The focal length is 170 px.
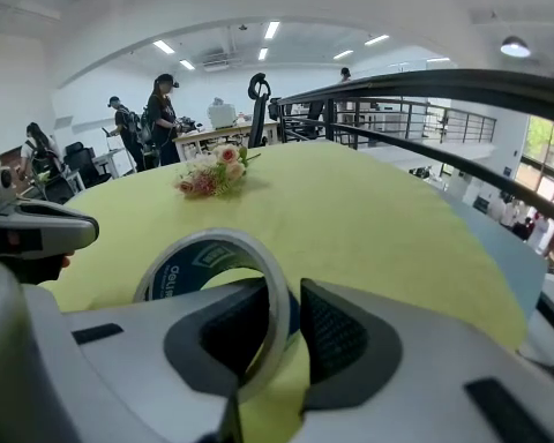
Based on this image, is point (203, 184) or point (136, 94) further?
point (136, 94)

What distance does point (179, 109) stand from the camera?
459.3cm

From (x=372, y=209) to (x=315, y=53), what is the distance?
262.35 inches

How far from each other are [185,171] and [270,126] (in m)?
1.80

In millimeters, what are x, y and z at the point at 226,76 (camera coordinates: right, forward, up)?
(-1636, 4255, 4457)

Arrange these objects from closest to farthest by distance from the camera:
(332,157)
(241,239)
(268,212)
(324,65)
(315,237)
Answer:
(241,239), (315,237), (268,212), (332,157), (324,65)

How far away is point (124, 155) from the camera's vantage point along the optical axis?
3.25 m

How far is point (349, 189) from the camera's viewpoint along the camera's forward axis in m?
0.31

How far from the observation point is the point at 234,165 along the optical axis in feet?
1.07

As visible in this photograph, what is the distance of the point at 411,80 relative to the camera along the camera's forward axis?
315mm

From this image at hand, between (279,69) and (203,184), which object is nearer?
(203,184)

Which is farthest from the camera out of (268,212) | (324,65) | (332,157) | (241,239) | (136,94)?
(324,65)

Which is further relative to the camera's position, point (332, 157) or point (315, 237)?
point (332, 157)

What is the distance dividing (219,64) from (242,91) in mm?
1219

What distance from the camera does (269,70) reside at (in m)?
4.26

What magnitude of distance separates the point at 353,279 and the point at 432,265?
9.4 centimetres

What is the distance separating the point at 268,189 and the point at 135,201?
347 millimetres

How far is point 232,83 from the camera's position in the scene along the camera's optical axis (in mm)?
4367

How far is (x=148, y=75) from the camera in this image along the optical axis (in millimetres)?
3680

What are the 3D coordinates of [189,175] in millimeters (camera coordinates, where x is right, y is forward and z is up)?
(-179, 329, 89)

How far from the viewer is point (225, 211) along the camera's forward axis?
0.29 m

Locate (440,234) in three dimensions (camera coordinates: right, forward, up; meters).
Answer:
(0.217, 0.182, -0.025)

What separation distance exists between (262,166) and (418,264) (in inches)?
16.22
